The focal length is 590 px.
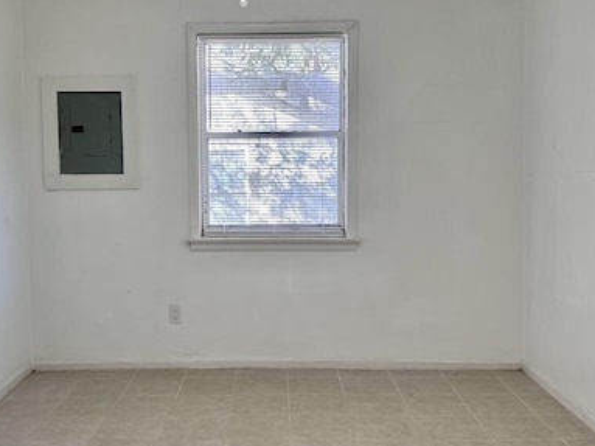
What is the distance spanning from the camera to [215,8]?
11.7 feet

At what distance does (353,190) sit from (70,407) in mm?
2020

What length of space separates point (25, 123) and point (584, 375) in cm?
341

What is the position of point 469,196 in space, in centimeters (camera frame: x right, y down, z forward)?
(105, -16, 370)

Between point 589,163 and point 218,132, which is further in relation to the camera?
point 218,132

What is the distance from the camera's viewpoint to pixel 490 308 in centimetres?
376

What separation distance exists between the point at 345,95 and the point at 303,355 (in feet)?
5.34

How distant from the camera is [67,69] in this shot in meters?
3.56

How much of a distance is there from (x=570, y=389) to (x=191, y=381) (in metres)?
2.06

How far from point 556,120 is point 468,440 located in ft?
5.67

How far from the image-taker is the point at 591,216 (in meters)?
2.93

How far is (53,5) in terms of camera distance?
3.52m

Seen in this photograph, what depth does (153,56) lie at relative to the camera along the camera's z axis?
11.7 feet

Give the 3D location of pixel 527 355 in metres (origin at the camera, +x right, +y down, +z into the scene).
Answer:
(1.39, 0.80, 3.69)

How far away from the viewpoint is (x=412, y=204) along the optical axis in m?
3.69

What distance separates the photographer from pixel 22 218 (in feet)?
11.6

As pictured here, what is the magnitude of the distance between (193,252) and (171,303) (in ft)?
1.15

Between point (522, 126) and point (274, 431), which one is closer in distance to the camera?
point (274, 431)

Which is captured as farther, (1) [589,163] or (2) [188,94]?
(2) [188,94]

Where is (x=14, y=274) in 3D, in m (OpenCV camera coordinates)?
(-1.67, 0.30, 3.41)

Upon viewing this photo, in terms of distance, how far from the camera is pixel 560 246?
324 centimetres
